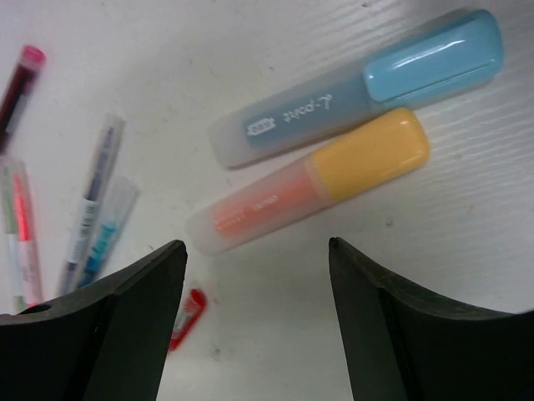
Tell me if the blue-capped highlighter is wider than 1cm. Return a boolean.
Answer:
True
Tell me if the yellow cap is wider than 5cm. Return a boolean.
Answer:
False
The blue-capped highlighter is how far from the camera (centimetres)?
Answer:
12.4
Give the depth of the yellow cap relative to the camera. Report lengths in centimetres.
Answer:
12.7
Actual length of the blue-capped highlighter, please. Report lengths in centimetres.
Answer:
11.8
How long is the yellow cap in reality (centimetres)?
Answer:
4.2
